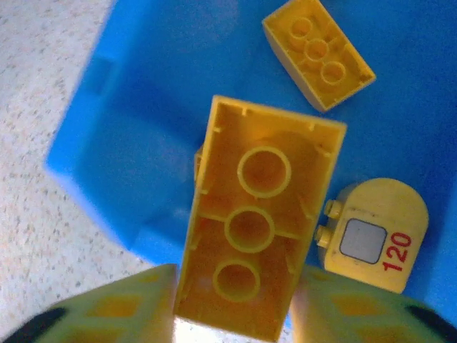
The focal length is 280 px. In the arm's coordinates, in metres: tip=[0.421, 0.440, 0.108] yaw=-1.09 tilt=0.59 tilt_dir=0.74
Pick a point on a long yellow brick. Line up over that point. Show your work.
Long yellow brick: pixel (260, 214)
Spot straight below the gripper: (233, 278)
Error right in the picture ≈ 0.010 m
Error up in the picture ≈ 0.022 m
Picture right, in the arm's axes = (cos(yaw), sin(yaw)) = (cos(-1.09), sin(-1.09)) = (0.462, -0.887)
Picture up, in the arm's axes = (-sin(yaw), cos(yaw)) = (0.887, 0.462)
Move = error right × picture right + error up × picture up = 0.010 × (0.462, -0.887) + 0.022 × (0.887, 0.462) = (0.024, 0.001) m
Goal = tip + move = (0.421, 0.440) + (0.024, 0.001) = (0.445, 0.441) m
Distance to move = √(0.024² + 0.001²) = 0.024 m
Lined up before the move (within 0.02 m)? 0.024 ≥ 0.02, so no
